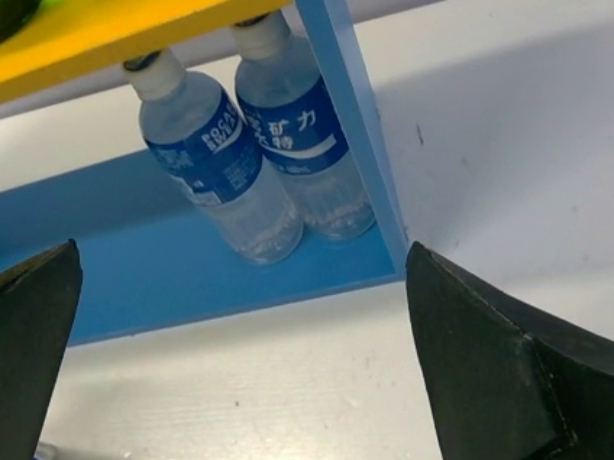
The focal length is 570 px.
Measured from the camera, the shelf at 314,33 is 9.3 in away.
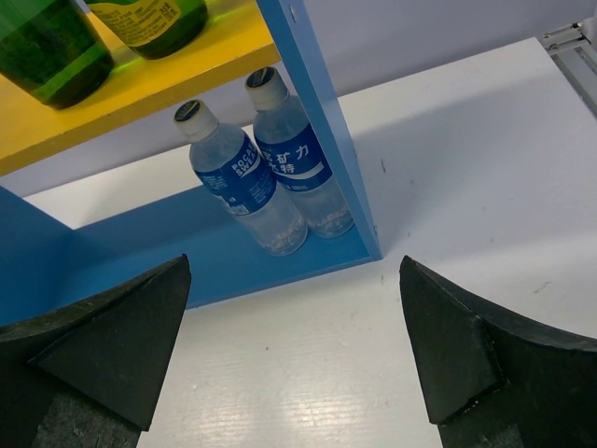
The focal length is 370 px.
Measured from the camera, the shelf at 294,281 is 17.2 in away.
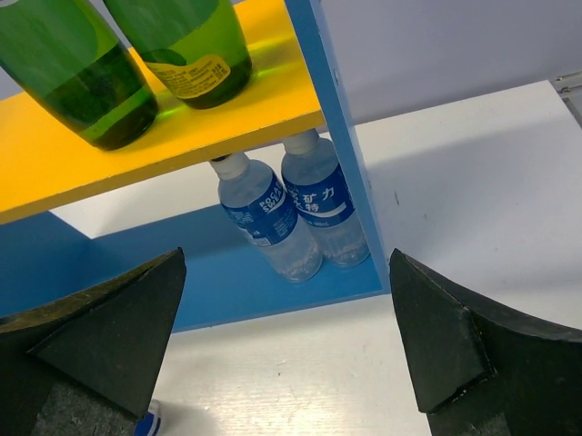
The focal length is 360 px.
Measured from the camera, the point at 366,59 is 20.5 in away.
